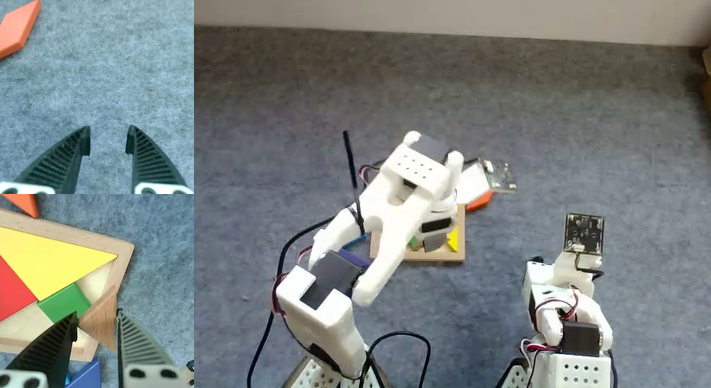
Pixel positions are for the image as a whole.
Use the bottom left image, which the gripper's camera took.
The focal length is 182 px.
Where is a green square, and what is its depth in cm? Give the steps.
Position in the image: (65, 301)
Edges: (46, 315), (85, 295)
Size in the image = sqrt((85 - 46)**2 + (315 - 295)**2) = 44 px
Real size ~ 3.6 cm
Depth = focal length * real size / size in the image = 182 * 3.6 / 44 = 14.9 cm
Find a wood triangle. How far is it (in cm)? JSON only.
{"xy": [102, 325], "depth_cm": 12.1}
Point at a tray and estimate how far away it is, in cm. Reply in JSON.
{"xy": [122, 262], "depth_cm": 13.4}
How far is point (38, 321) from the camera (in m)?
0.163
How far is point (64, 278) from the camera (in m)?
0.135
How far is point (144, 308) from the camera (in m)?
0.166
